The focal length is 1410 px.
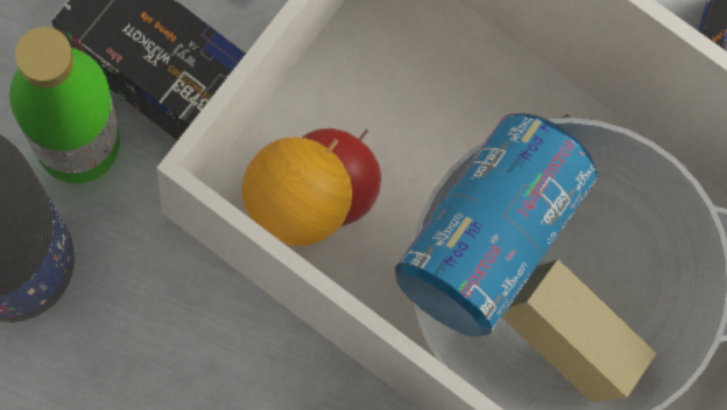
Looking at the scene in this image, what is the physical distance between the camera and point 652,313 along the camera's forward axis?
90.2 cm

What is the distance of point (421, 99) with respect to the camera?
1002 millimetres

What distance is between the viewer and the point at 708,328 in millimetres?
859

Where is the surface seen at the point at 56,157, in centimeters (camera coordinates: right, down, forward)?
(-19.3, -3.0, 87.5)

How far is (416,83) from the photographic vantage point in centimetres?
100.4

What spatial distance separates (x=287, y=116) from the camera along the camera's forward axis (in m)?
0.989

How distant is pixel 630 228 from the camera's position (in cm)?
90.5

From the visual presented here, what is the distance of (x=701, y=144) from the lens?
3.179ft

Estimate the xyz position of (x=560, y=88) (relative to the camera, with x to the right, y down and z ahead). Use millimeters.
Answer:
(139, -83, 1016)

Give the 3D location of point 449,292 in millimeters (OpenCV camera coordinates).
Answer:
(48, 48, 791)

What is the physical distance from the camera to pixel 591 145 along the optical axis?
0.885m

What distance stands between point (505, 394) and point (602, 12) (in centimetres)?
24.5

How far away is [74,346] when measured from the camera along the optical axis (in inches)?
37.33
